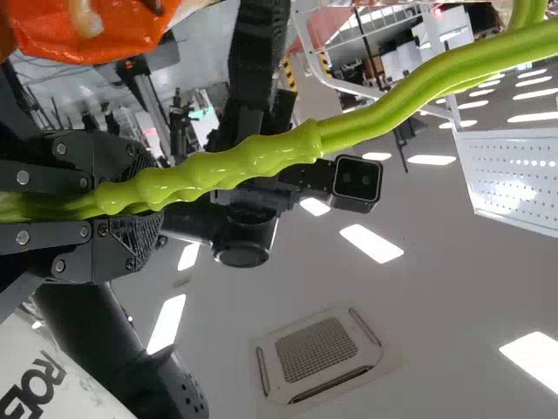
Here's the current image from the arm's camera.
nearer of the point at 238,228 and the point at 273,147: the point at 273,147
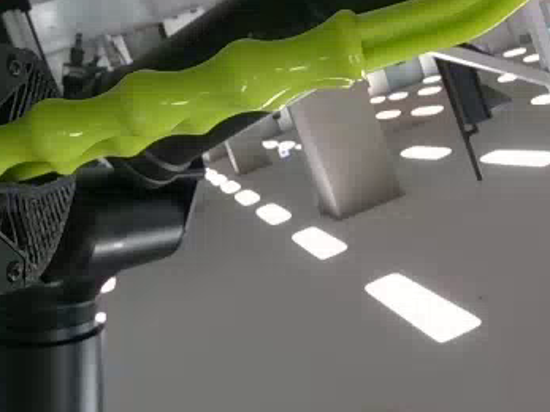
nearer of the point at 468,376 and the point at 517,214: the point at 468,376
